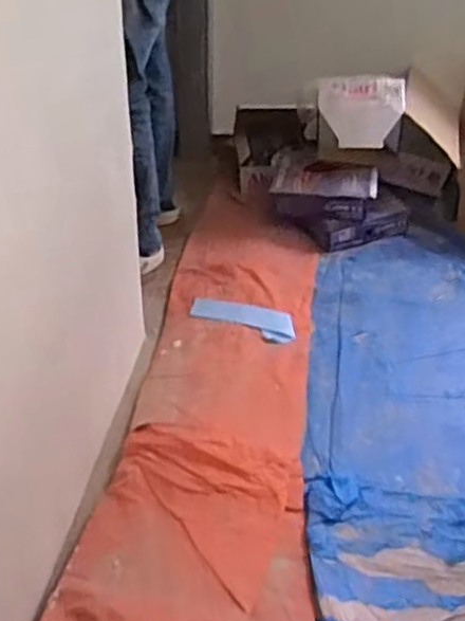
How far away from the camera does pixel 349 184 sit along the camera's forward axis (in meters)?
1.870

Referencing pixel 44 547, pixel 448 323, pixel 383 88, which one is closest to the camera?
pixel 44 547

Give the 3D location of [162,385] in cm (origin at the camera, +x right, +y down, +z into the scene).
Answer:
(-14.3, 15.3, 139.8)

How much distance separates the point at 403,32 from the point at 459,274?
2.554 ft

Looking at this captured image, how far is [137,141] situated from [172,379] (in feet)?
1.822

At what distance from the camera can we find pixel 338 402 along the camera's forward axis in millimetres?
1376

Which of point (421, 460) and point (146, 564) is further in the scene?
point (421, 460)

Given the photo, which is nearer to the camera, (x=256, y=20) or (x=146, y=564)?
(x=146, y=564)

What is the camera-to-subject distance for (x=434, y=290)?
1.682 m

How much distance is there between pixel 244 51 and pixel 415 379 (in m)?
1.237

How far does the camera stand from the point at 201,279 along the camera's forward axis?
1.678 m

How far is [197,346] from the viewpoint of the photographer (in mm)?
1472

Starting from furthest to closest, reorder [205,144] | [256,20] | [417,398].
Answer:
[205,144]
[256,20]
[417,398]

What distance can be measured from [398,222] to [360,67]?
1.877ft

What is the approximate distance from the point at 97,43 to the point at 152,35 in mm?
557

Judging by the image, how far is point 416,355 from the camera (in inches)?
59.58

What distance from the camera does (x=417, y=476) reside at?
1232 mm

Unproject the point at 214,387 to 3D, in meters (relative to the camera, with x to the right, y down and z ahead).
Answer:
(-0.037, 0.156, 1.380)

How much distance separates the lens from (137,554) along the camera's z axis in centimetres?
106.6

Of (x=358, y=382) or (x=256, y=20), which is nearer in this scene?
(x=358, y=382)

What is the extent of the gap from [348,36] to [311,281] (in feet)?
2.817

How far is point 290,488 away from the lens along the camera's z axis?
3.896ft

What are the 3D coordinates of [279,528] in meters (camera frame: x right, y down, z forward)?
(0.078, 0.359, 1.123)
